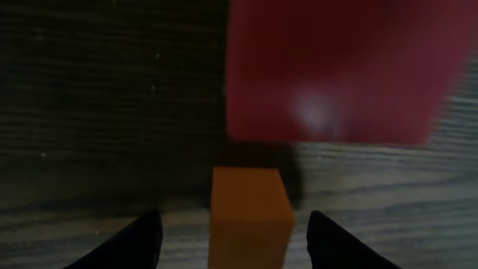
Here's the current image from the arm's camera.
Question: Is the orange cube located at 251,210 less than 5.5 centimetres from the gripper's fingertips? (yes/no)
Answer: Yes.

